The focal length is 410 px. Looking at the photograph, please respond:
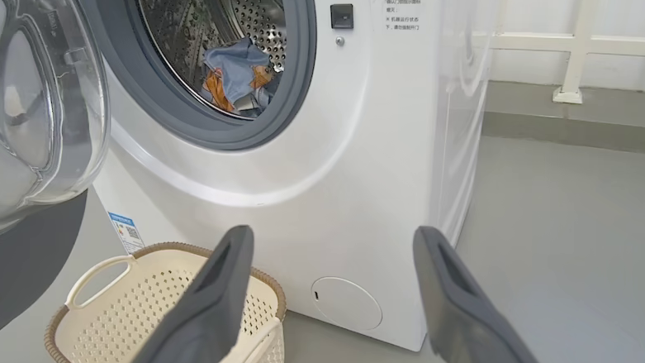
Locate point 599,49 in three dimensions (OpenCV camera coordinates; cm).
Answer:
(69.2, -33.1, 100.6)

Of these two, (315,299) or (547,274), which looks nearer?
(315,299)

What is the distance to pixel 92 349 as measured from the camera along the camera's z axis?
1.810 ft

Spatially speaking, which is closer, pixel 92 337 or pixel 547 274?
pixel 92 337

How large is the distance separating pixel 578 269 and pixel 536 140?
1.649ft

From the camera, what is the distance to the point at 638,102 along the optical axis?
3.487 ft

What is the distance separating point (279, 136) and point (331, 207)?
0.334 feet

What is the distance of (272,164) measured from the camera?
49.9 centimetres

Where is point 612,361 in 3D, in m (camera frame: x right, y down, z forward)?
(0.384, 0.239, 0.540)

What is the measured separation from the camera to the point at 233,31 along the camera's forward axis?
687 mm

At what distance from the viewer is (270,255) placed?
571mm

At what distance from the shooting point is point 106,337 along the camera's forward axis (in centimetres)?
57.3

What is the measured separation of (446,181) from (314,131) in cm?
15.8

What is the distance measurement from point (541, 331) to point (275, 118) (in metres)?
0.484

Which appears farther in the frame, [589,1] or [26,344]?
[589,1]

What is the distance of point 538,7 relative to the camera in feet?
3.366

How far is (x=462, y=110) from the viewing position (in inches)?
18.73

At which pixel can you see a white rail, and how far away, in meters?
(618, 44), 0.988 meters
